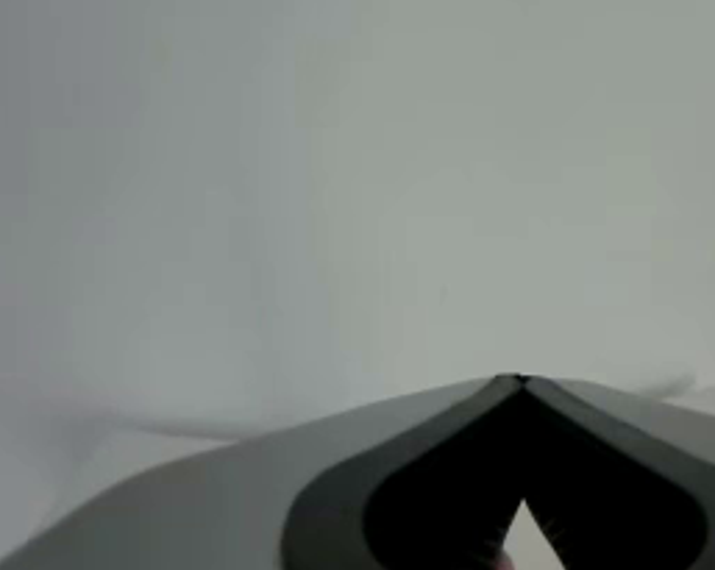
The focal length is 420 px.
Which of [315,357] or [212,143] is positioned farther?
[315,357]

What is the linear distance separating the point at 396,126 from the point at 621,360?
43.8 centimetres

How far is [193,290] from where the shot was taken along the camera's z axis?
479 mm

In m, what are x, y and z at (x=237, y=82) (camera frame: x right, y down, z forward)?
(-0.133, -0.198, 0.417)

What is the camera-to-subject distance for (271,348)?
19.58 inches

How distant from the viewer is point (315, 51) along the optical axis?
1.333ft

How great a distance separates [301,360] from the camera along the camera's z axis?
501 millimetres

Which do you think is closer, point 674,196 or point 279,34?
point 279,34

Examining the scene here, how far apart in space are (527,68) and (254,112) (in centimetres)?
30.4

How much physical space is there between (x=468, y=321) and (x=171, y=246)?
0.33 meters

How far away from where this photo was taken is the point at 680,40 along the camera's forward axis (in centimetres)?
38.5

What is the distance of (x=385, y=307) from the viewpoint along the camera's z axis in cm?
48.4

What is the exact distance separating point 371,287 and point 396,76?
230 mm

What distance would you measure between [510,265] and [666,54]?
365 mm

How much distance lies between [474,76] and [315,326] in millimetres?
326

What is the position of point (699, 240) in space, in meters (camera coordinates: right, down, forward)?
(0.481, -0.040, 0.471)

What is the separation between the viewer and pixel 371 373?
0.51 metres

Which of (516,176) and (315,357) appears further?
(315,357)

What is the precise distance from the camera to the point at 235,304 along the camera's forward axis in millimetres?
483

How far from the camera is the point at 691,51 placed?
1.277 ft

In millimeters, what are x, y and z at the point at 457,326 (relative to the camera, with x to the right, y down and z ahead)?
(113, 51, 492)
